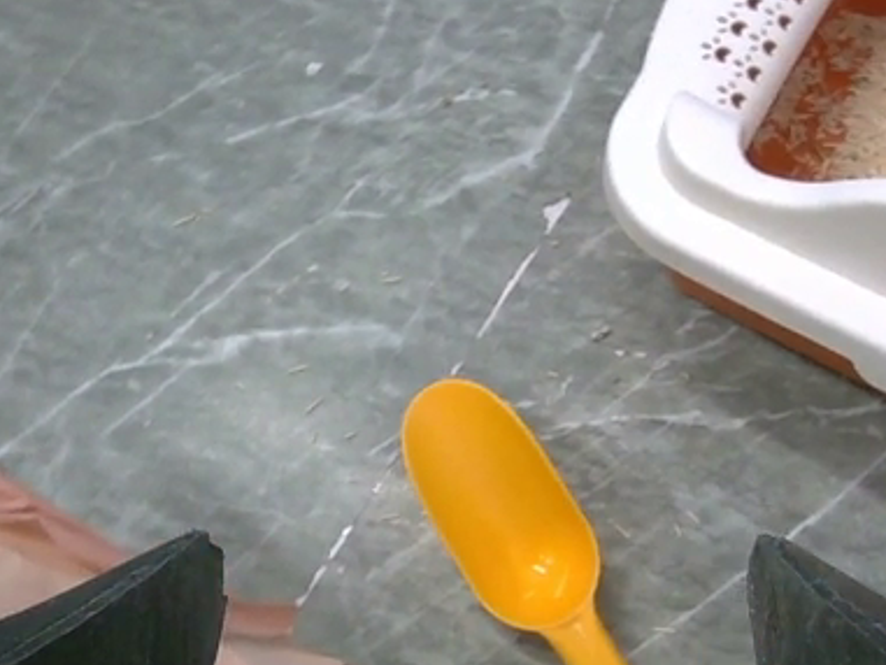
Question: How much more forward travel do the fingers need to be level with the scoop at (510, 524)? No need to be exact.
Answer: 0.16 metres

